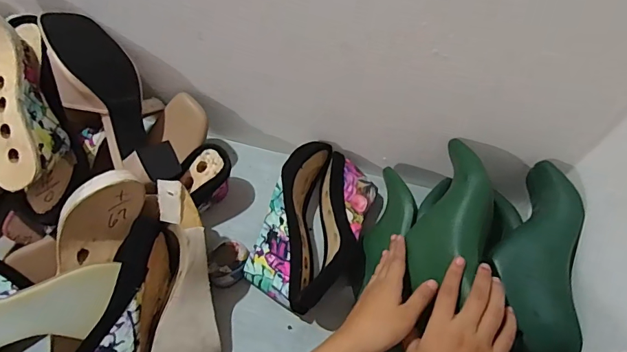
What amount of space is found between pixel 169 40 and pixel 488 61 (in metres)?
0.390

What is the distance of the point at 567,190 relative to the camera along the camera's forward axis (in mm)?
483

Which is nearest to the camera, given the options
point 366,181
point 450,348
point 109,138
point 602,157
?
point 450,348

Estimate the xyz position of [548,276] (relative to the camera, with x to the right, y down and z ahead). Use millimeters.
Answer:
(256, 110, 450)

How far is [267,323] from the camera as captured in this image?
0.526 metres

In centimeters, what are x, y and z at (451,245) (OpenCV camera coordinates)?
(15.3, 7.7, 45.7)

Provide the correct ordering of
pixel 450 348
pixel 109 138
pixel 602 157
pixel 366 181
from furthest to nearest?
pixel 366 181, pixel 109 138, pixel 602 157, pixel 450 348

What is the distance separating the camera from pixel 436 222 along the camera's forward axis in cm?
48.0

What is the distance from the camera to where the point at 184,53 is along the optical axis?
529 millimetres

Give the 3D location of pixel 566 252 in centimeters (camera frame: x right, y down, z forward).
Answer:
(28.1, 8.5, 45.7)

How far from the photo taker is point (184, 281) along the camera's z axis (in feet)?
1.518

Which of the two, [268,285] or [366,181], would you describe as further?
[366,181]

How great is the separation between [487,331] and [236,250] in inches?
12.26

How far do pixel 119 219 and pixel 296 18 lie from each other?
316mm

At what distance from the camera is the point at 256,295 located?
546 millimetres

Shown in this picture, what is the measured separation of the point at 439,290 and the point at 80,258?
405 millimetres

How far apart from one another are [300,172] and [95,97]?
0.271m

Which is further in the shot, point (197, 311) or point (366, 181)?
point (366, 181)

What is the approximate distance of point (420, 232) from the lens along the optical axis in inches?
19.10

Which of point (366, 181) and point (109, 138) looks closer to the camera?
point (109, 138)

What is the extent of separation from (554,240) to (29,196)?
1.980ft

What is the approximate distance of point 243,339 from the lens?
0.518 metres

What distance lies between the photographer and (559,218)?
470 mm
